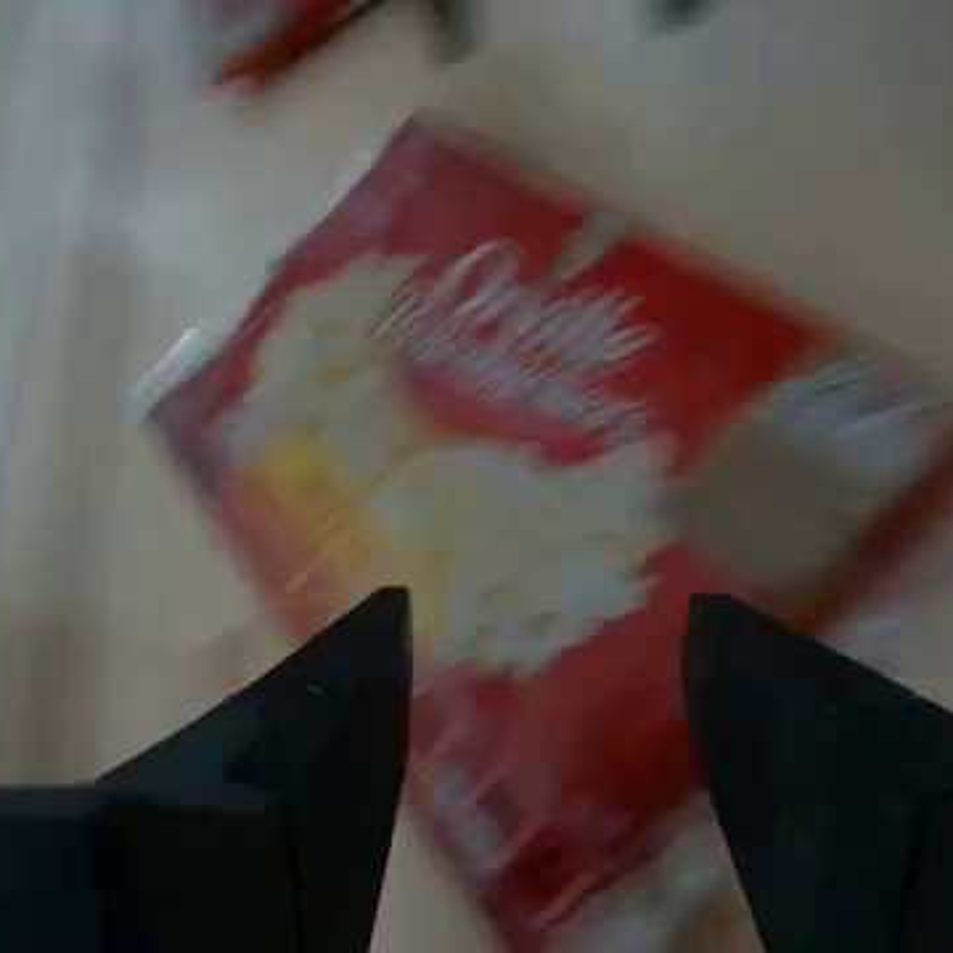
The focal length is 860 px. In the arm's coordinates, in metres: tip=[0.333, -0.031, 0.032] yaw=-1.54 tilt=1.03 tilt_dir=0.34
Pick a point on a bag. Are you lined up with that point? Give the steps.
Bag: pixel (557, 427)
Spot straight below the gripper: (613, 684)
Gap right in the image ≈ -0.004 m
Gap up in the image ≈ 0.044 m
Image right, in the arm's axes = (cos(yaw), sin(yaw)) = (cos(-1.54), sin(-1.54)) = (0.031, -1.000)
Image up, in the arm's axes = (-sin(yaw), cos(yaw)) = (1.000, 0.031)
Move = gap right · image right + gap up · image up = -0.004 · (0.031, -1.000) + 0.044 · (1.000, 0.031) = (0.044, 0.005) m
Goal = tip + move = (0.333, -0.031) + (0.044, 0.005) = (0.377, -0.026) m
Length of the move = √(0.044² + 0.005²) = 0.044 m
Lined up (within 0.02 m)? 0.044 ≥ 0.02, so no
